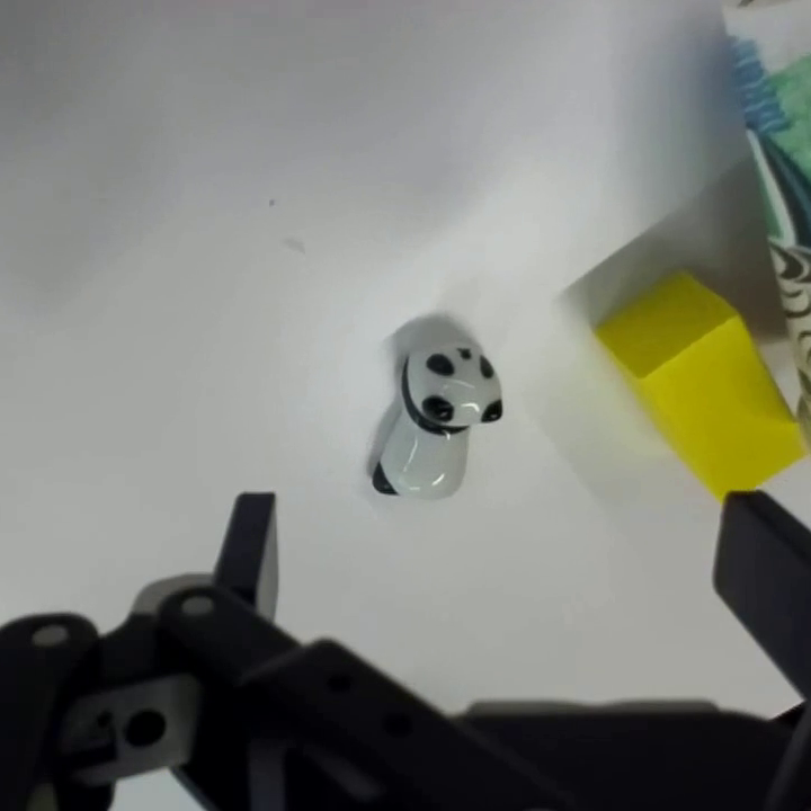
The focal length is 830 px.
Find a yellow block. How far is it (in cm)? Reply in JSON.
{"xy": [679, 341], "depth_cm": 21.7}
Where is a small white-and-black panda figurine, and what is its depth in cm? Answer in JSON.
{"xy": [448, 375], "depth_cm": 21.9}
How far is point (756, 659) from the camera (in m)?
0.35
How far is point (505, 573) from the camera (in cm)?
29.1
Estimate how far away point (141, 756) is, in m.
0.12
